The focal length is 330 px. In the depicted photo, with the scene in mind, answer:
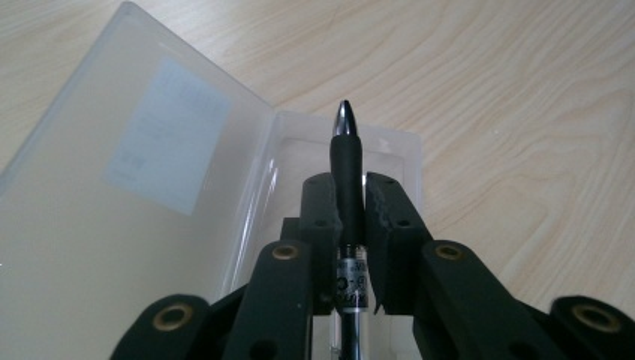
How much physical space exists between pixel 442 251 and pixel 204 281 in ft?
0.283

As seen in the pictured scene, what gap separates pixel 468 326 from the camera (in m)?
0.051

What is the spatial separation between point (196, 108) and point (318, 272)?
0.085 metres

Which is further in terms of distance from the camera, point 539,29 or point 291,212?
point 539,29

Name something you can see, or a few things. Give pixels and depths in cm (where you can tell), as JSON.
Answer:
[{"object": "open clear case", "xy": [141, 171]}, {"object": "black pen", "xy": [345, 159], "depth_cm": 11.5}]

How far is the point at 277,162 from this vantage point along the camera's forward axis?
0.547 ft

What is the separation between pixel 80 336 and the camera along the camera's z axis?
88 millimetres

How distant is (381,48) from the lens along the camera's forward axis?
213 mm

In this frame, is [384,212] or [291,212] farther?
[291,212]

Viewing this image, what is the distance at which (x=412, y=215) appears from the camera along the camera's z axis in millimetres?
80

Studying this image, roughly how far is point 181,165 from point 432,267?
0.093 meters

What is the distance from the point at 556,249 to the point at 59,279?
0.659ft

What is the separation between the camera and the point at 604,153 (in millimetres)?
190

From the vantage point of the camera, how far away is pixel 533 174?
178 millimetres

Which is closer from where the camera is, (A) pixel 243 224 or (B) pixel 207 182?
(B) pixel 207 182

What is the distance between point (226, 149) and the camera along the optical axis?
0.135 meters

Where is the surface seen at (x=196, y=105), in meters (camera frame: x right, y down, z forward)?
(-0.047, -0.029, 0.127)

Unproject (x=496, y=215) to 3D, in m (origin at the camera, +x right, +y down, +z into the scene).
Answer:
(0.091, 0.018, 0.165)
